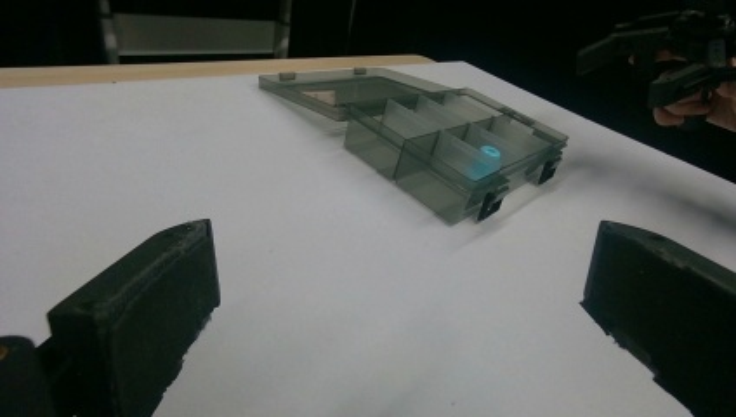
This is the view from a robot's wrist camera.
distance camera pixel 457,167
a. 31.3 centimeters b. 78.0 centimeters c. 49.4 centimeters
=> a
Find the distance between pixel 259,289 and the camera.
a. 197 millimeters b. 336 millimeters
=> a
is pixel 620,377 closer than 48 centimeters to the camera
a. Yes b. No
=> a
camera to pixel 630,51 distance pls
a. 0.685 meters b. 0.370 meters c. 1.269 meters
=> b
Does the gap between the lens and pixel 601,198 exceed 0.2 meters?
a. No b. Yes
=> b
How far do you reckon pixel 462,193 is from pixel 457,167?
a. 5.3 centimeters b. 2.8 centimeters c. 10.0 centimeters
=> a
